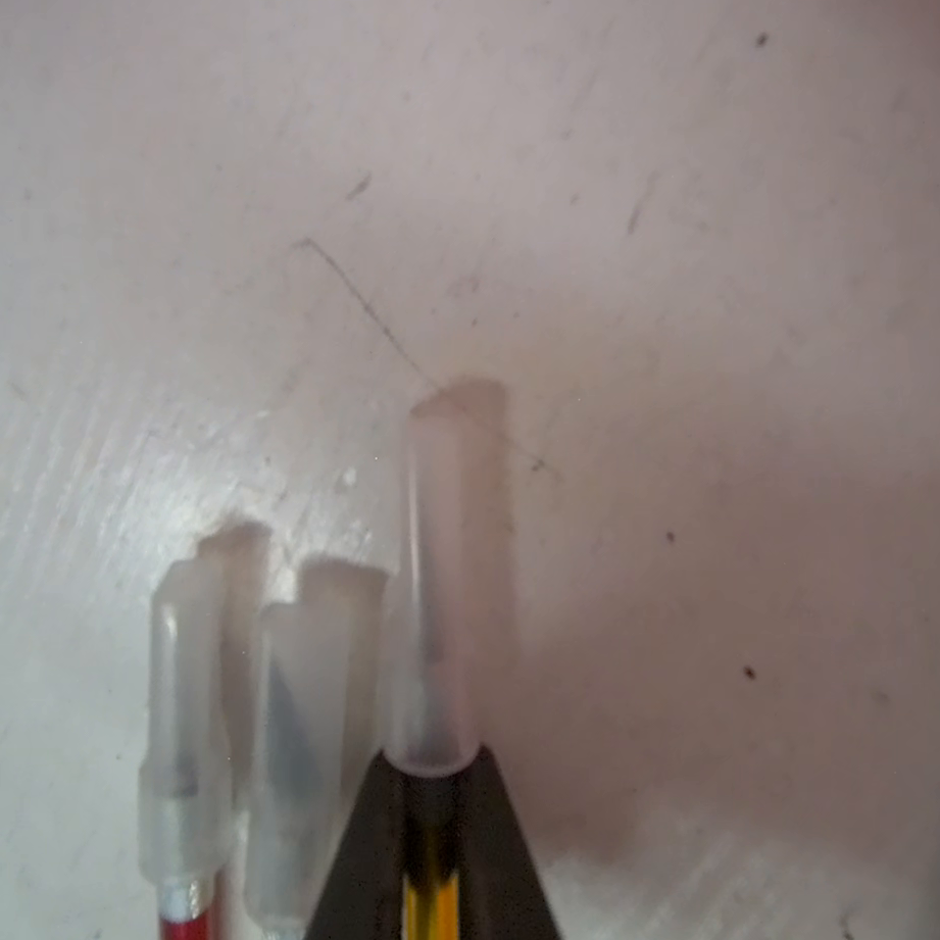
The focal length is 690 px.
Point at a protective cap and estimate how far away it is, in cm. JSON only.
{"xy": [182, 773], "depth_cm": 9.7}
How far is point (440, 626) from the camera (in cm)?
9.3
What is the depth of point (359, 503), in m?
0.093
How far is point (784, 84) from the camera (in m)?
0.078
